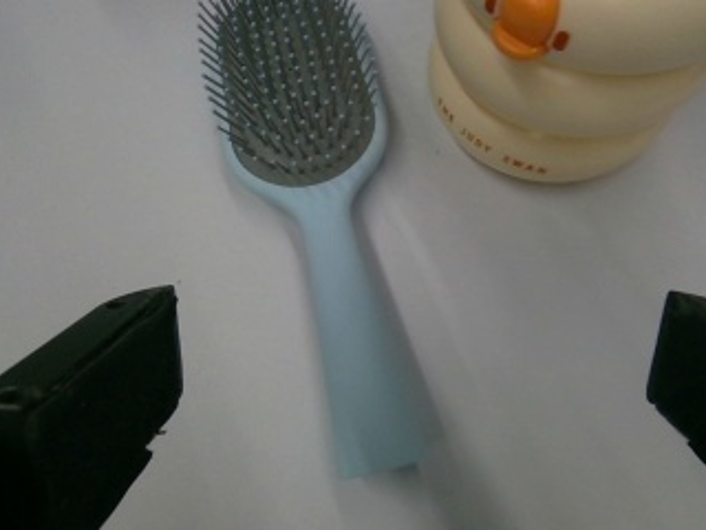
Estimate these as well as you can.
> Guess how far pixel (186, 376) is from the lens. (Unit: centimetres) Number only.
19.3
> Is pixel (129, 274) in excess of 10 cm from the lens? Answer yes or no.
yes
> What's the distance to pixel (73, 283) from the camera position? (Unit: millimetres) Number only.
210
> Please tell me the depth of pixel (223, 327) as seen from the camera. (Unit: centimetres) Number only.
19.8
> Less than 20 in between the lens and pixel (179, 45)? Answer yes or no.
yes
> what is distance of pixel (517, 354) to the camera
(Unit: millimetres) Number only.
185
